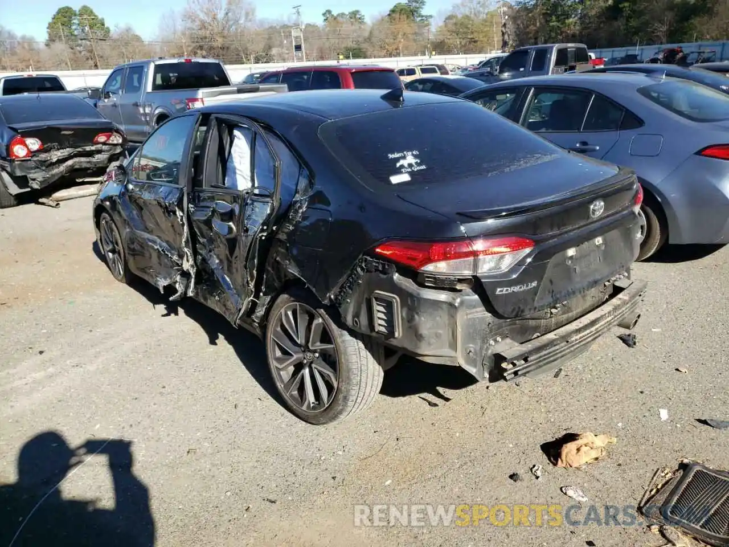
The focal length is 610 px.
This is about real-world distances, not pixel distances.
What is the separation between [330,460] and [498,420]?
979 mm

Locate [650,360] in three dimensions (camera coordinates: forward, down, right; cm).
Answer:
(393, 56, 186)

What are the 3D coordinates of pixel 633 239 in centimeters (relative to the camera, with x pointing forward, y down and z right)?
(341, -19, 151)

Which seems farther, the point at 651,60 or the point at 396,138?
the point at 651,60

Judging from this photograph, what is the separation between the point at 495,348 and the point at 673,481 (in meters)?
1.05

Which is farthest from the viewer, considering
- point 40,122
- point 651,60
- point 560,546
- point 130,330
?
point 651,60

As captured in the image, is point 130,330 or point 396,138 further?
point 130,330

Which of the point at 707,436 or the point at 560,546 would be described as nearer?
the point at 560,546

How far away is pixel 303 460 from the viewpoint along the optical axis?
3188mm

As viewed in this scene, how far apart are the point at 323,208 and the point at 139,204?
2.34 metres

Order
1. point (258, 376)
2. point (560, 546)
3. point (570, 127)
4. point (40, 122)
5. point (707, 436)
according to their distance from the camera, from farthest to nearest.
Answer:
point (40, 122) > point (570, 127) > point (258, 376) > point (707, 436) > point (560, 546)

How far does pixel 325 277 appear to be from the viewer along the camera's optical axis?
119 inches

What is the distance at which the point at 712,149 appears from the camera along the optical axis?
15.9ft

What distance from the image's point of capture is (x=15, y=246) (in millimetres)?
7375

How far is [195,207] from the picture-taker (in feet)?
13.2

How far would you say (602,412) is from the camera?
341 cm

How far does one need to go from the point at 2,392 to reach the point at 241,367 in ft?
5.14

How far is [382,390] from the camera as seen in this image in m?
3.80

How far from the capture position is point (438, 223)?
267cm

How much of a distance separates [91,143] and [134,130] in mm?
3932

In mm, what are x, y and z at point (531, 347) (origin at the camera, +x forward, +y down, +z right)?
(2867, 352, 791)

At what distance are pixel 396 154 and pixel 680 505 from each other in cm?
217

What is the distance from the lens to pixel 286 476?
3.07 meters
